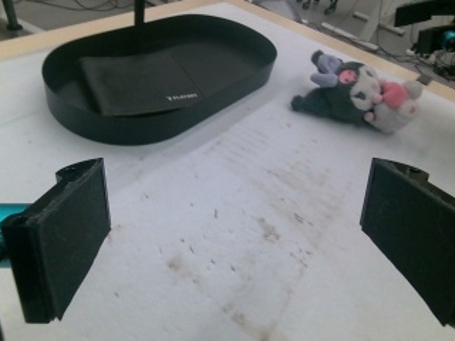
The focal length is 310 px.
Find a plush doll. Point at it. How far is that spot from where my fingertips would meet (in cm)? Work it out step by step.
Where the fingertips would meet: pixel (233, 191), depth ≈ 11.4 cm
Plush doll: pixel (394, 112), depth ≈ 33.0 cm
Ahead = object depth − fingertip depth = 33.0 − 11.4 = 21.6 cm
Right of the fingertips ≈ 19.1 cm
Down from the fingertips ≈ -7.0 cm
Straight-line distance = √(ahead² + right² + down²) = √(21.6² + 19.1² + (-7.0)²) = 29.7 cm
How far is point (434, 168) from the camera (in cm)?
33.1
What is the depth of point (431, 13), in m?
0.367
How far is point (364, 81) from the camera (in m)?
0.329
